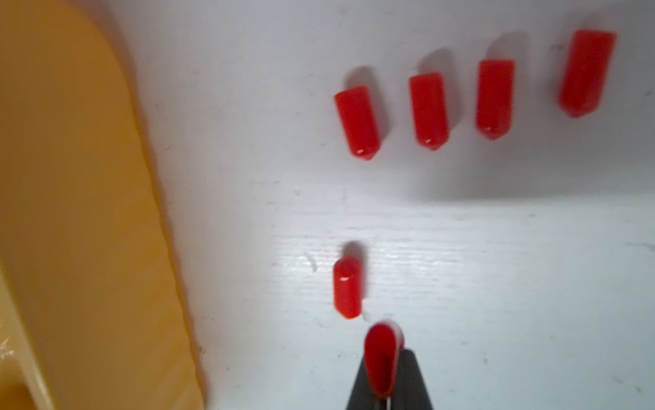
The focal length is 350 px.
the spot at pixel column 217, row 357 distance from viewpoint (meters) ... 0.194
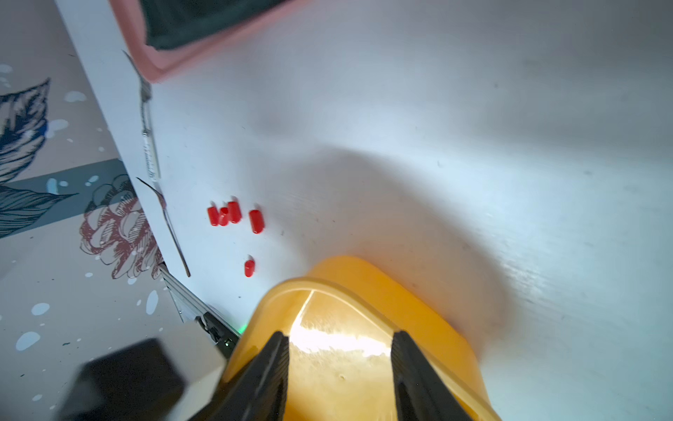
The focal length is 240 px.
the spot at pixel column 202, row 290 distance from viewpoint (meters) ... 0.479
